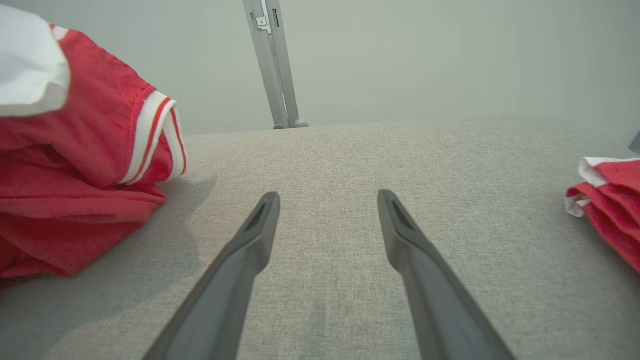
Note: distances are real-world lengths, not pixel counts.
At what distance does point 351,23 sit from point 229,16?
0.269m

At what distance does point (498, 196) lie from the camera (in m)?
0.208

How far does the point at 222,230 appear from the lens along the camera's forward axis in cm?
20.5

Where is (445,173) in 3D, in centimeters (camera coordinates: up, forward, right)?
(0.6, 23.8, 12.1)

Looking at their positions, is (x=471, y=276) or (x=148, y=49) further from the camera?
(x=148, y=49)

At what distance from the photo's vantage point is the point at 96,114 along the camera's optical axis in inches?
6.35

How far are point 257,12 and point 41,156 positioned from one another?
527mm

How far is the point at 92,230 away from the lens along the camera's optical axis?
18.0 centimetres

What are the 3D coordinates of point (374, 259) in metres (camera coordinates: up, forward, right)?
(-0.055, 0.171, 0.038)

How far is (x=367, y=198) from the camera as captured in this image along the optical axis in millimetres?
218

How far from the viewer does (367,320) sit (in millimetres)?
141

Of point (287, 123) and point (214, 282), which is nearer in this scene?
point (214, 282)

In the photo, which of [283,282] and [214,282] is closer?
[214,282]

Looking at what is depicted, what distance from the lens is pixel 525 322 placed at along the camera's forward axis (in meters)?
0.133

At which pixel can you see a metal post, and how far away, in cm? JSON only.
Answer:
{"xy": [272, 65], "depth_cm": 60.0}

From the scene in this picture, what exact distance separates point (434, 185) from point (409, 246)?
166mm

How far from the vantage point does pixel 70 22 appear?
55.5cm

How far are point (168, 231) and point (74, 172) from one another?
0.079m
